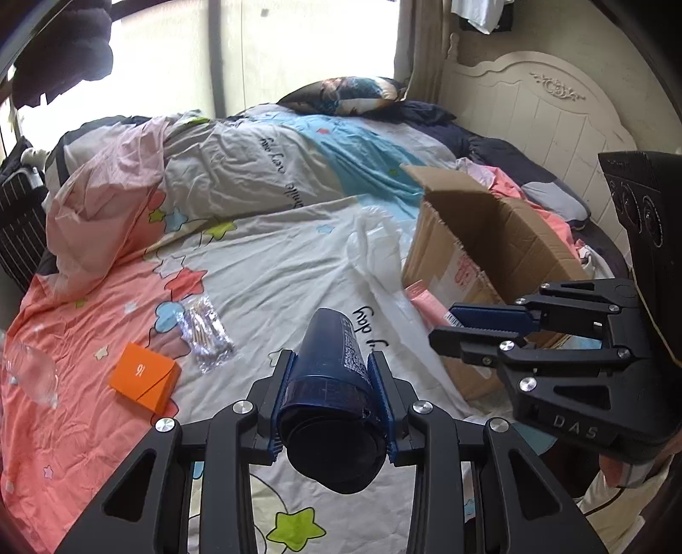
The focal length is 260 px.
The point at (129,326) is 0.0 centimetres above the bed.
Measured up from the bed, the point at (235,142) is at 13.7 centimetres.
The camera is 31.5 centimetres above the bed.
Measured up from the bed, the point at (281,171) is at 7.2 centimetres.
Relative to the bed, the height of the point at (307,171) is 5.8 centimetres.
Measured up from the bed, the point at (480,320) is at 20.0 centimetres.
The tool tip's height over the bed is 19.2 centimetres.
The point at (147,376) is 2.2 centimetres above the bed.
